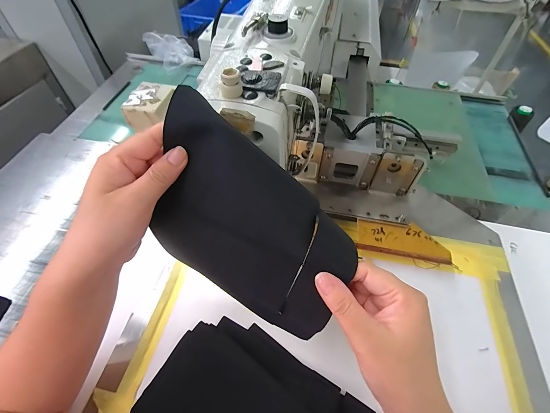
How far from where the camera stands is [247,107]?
24.6 centimetres

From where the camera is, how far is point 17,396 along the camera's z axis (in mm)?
248

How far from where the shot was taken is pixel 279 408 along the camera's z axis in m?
0.328

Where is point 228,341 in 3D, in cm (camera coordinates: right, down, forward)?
(-6.2, 17.8, 36.9)

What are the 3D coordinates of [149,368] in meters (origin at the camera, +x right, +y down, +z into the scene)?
(-0.156, 0.201, 0.346)

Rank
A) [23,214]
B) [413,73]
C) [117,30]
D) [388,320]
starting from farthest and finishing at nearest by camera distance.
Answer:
[117,30] → [413,73] → [23,214] → [388,320]

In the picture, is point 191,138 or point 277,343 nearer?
point 191,138

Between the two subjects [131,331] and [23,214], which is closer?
[131,331]

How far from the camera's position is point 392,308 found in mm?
196

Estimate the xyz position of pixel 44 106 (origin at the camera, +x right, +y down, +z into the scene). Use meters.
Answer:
(-0.789, -0.341, 0.952)

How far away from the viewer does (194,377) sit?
345mm

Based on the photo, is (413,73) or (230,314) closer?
(230,314)

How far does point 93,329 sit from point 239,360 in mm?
178

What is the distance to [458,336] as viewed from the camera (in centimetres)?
37.7

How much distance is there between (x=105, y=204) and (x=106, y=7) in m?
1.117

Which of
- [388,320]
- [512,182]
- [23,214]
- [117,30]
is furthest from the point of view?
[117,30]

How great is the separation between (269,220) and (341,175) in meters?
0.284

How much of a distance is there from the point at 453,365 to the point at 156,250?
0.439 meters

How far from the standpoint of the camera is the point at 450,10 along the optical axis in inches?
28.75

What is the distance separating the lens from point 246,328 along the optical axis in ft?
1.242

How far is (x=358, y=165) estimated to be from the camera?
0.449 metres

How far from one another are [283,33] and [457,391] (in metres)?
0.483

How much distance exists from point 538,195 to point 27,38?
56.53 inches
